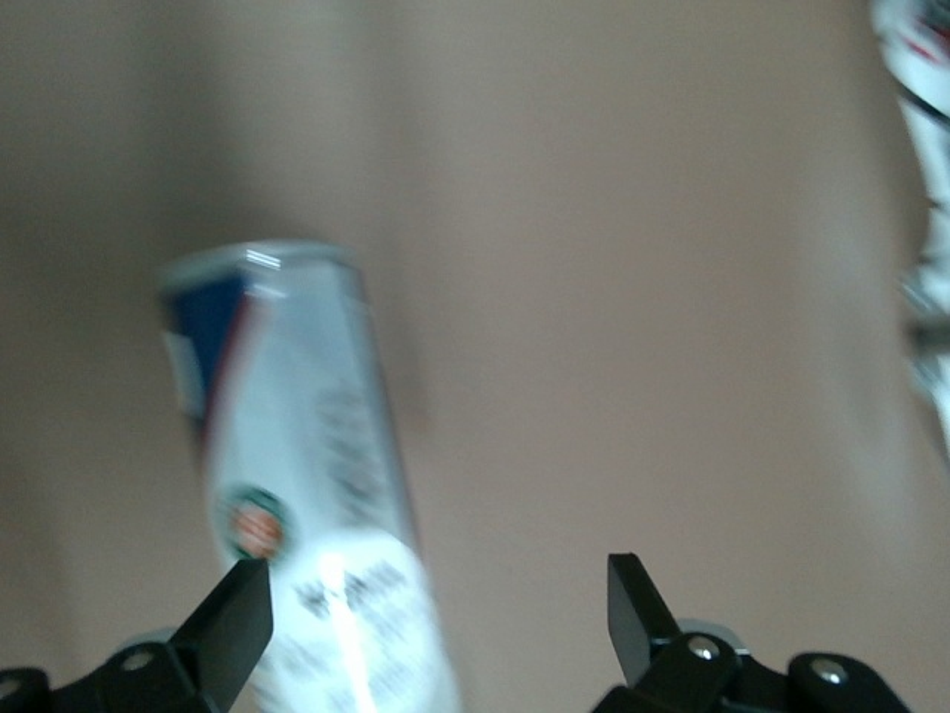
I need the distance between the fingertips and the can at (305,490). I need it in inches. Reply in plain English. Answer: The fingertips are 2.1 in from the can at (305,490).
